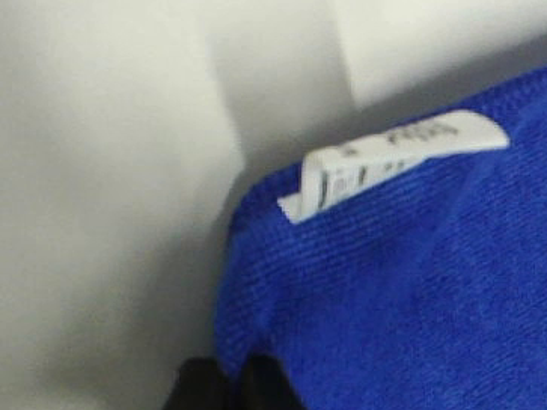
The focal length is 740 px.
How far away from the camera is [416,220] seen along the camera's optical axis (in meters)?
0.143

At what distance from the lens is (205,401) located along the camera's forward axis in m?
0.099

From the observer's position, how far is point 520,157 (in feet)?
0.525

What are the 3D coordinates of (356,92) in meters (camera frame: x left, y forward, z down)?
(-0.015, 0.141, -0.021)

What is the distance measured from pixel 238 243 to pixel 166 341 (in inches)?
0.86

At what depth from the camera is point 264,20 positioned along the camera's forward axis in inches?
5.09

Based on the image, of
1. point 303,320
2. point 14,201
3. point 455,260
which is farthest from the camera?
point 455,260

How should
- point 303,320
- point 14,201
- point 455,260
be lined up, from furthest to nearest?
point 455,260 → point 303,320 → point 14,201

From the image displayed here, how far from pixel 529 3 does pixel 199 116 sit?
0.259 feet

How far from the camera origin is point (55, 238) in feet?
0.380

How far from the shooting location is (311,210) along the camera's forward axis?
0.129 meters

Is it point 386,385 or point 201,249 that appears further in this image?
point 386,385

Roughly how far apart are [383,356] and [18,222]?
7.7 cm

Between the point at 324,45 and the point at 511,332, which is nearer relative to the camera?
the point at 324,45

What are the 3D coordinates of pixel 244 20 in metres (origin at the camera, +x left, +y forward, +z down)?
(0.005, 0.127, -0.031)

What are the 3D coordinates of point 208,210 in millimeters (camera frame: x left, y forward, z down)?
(11, 129, 1)

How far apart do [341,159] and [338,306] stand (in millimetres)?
29

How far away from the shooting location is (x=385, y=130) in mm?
146

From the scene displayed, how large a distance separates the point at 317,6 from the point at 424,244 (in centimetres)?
5.0

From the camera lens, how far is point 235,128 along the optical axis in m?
0.129

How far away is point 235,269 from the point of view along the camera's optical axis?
12.4cm

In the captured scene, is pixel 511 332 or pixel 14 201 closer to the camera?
pixel 14 201

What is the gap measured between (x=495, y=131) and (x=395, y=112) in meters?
0.019
